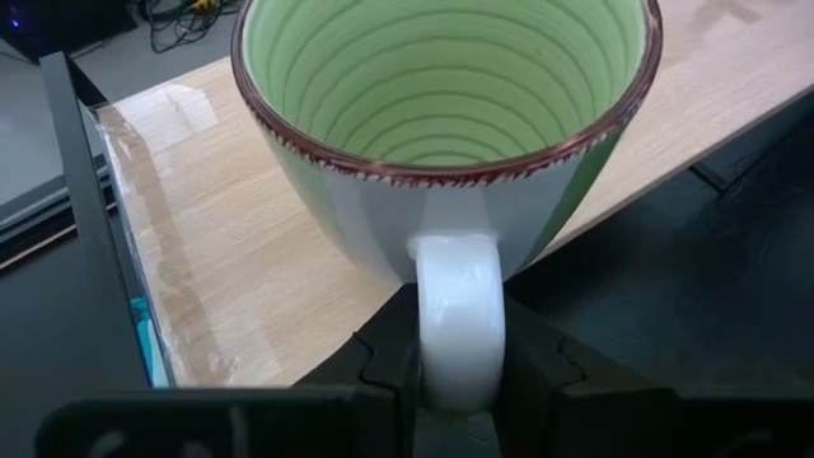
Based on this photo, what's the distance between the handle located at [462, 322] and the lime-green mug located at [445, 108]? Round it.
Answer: 9 cm.
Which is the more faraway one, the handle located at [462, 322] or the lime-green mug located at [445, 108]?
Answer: The lime-green mug.
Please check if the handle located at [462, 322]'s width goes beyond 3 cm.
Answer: No.
